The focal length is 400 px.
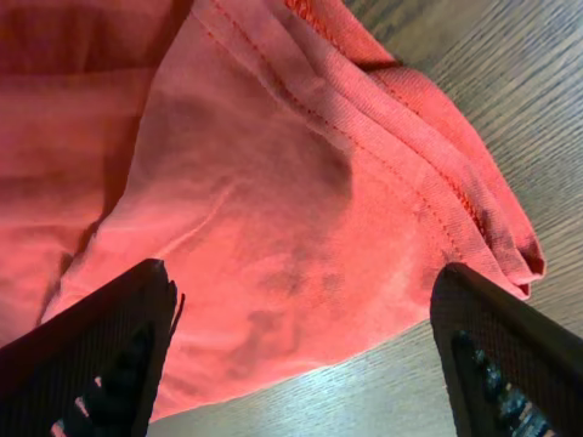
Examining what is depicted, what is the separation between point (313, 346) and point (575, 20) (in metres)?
0.15

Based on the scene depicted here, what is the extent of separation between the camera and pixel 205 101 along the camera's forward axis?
0.423 ft

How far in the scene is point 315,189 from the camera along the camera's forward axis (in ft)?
0.45

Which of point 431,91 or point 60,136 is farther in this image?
point 60,136

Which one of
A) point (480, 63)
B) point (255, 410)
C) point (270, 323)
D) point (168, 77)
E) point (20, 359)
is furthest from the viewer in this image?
point (255, 410)

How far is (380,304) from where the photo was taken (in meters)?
0.16

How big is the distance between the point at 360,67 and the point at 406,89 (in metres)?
0.01

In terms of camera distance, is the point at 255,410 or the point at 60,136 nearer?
the point at 60,136

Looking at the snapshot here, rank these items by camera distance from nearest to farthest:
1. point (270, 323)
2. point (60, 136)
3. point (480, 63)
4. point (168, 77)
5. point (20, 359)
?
point (20, 359), point (480, 63), point (168, 77), point (60, 136), point (270, 323)

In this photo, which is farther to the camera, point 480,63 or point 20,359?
point 480,63

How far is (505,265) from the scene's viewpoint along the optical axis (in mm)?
126

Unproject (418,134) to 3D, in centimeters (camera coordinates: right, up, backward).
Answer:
(3.8, 2.5, -11.5)

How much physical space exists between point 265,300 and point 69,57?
0.395 ft

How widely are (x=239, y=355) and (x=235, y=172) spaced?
0.366ft

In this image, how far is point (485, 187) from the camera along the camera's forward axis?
119 millimetres

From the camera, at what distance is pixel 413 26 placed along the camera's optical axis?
0.11 m

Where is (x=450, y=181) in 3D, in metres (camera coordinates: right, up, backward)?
(0.050, 0.012, -0.123)

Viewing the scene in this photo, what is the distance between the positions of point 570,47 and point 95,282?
0.22m

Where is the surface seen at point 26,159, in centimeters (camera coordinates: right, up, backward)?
(-11.3, 2.5, -17.0)

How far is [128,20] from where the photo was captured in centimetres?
12.6

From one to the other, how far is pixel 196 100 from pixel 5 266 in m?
0.17

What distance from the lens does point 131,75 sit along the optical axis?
0.14 m

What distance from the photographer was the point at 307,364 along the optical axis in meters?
0.20
